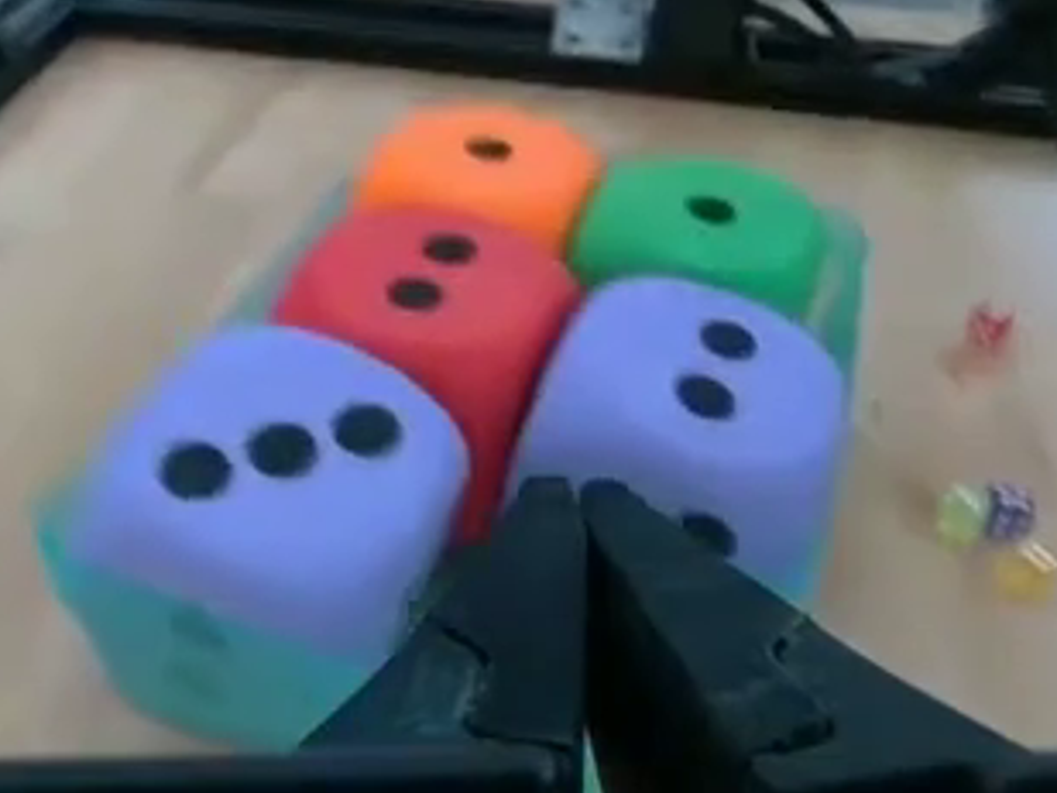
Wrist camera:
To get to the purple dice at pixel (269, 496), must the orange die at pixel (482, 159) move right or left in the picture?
left

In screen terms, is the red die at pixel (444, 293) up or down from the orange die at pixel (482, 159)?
down

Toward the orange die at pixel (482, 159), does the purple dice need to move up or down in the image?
up

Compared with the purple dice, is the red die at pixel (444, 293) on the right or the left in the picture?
right

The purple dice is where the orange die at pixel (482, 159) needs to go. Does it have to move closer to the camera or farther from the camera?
closer

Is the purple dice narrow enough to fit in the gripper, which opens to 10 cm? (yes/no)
Yes.

